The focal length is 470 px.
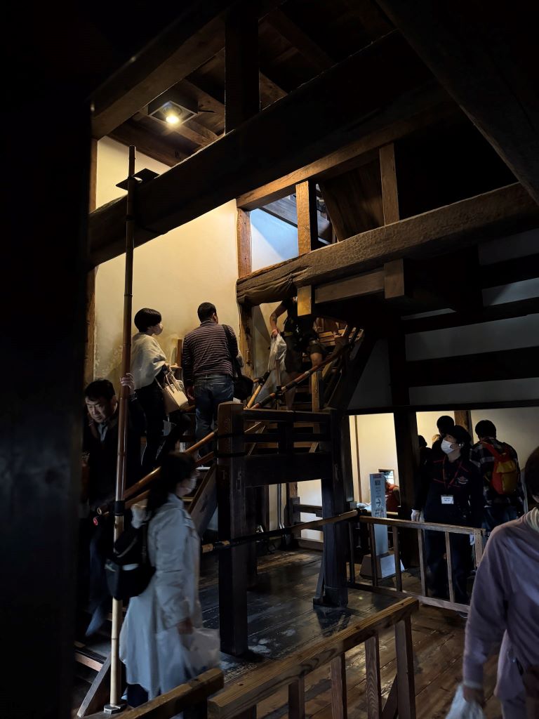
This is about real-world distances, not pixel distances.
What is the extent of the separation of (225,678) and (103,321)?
4.13 meters

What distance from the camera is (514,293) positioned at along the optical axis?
20.1ft

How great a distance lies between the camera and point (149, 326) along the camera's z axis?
15.4 feet

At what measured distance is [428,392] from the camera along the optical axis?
7.18 metres

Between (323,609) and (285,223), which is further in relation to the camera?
(285,223)

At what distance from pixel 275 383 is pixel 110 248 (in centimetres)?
331

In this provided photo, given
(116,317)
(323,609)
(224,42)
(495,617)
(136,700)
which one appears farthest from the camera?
(116,317)

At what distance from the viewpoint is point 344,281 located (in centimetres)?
564

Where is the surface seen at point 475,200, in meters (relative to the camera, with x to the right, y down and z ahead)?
(1.94, -1.49, 4.41)

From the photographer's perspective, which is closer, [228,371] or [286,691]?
[286,691]

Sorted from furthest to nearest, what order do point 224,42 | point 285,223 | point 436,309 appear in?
1. point 285,223
2. point 436,309
3. point 224,42

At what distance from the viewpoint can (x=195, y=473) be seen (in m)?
2.97

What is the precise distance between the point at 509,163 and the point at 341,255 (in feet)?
10.7

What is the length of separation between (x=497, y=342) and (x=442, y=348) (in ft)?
2.63

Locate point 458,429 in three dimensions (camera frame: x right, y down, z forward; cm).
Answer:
(219, 81, 543)

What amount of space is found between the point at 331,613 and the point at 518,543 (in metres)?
3.80

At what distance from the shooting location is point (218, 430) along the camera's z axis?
450 cm

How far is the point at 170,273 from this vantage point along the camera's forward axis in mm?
6875

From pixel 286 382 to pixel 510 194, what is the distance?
368cm

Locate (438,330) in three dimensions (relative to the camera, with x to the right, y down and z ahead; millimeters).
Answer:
(2585, -444, 7156)

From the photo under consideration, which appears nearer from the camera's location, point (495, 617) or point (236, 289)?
point (495, 617)

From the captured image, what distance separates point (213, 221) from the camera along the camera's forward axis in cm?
760

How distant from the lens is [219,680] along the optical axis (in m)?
1.71
